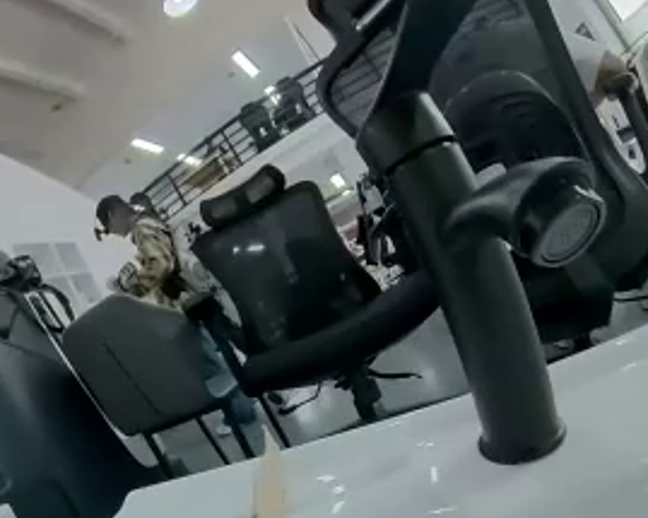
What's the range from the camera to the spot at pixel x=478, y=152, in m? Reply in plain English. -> The spot at pixel x=478, y=152 is at a depth of 0.73 metres.
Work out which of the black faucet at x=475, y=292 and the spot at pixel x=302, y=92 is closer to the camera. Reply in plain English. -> Of the black faucet at x=475, y=292 and the spot at pixel x=302, y=92, the camera is closer to the black faucet at x=475, y=292.
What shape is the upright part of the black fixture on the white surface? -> It is a cylinder.
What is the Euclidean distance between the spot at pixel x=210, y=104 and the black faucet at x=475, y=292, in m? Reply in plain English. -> Straight-line distance, the spot at pixel x=210, y=104 to the black faucet at x=475, y=292: 6.79 metres.
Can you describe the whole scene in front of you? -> I see a tilted view of a bright, high-ceilinged indoor space, with a black post-like fixture standing on a glossy white surface up close. Behind it are dark office chairs and a grey chair, and a person in a patterned top and a cap stands to the left. A railing runs along an upper level in the background.
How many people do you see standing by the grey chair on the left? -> There is one person standing there.
